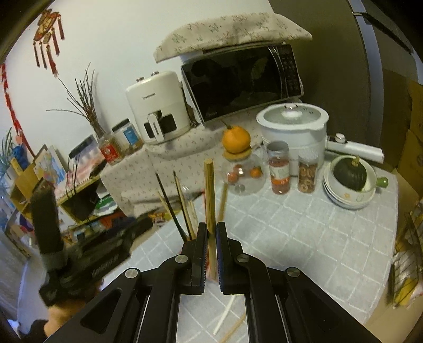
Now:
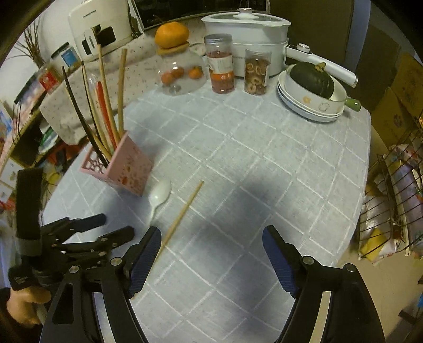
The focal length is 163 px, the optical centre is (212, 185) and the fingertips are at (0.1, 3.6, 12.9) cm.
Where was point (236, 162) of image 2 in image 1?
[296, 257]
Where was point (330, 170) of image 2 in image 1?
[365, 249]
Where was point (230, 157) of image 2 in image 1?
[292, 253]
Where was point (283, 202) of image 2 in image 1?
[330, 282]
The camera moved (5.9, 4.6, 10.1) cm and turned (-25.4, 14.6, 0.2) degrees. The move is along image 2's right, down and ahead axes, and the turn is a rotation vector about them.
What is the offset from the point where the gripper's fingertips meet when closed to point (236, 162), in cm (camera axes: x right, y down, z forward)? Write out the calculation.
In image 1: (296, 257)
Lens distortion: too large to triangulate
Depth ≈ 27.4 cm
Right of the camera = (x - centre x) * depth / focal length = (236 - 212) * 27.4 / 163 = 4.0 cm
Down from the camera = (y - centre y) * depth / focal length = (162 - 185) * 27.4 / 163 = -3.9 cm
Offset = (right, down, depth) - fingertips = (4.0, -3.9, 27.4) - (0.1, 3.6, 12.9) = (3.9, -7.5, 14.5) cm
Is that point where the fingertips would close? no
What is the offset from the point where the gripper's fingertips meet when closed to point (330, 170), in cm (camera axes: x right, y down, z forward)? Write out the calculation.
In image 1: (365, 249)
Lens distortion: too large to triangulate
Depth ≈ 24.6 cm
Right of the camera ≈ 22.1 cm
Down from the camera ≈ -2.9 cm
Offset = (right, down, depth) - fingertips = (22.1, -2.9, 24.6) - (0.1, 3.6, 12.9) = (22.0, -6.5, 11.7) cm
Is that point where the fingertips would close? no
